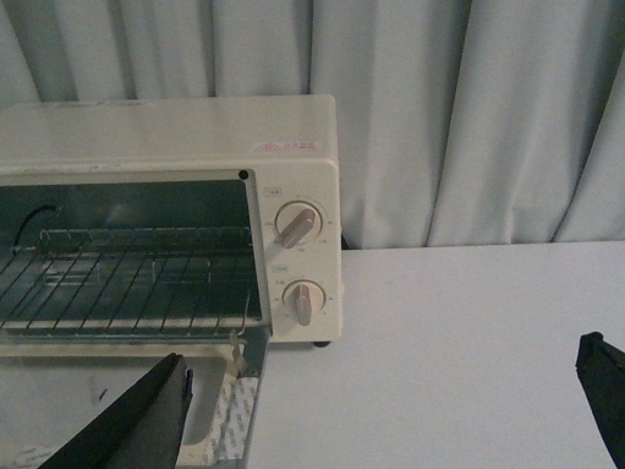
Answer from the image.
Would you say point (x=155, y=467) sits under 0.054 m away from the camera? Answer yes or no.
No

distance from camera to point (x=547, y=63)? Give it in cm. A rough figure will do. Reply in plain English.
From where the picture was taken, point (x=547, y=63) is about 49 cm away.

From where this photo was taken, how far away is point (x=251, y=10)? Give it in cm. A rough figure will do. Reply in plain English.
The z-distance from the camera to point (x=251, y=10) is 48 cm.

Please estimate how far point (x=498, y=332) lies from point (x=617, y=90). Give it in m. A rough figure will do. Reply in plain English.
The actual distance between point (x=498, y=332) and point (x=617, y=90) is close to 0.28 m.

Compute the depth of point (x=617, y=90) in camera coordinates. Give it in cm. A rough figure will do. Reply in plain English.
Point (x=617, y=90) has a depth from the camera of 51 cm.

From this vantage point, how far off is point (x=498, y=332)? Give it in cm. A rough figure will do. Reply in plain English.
The camera sees point (x=498, y=332) at a depth of 49 cm.

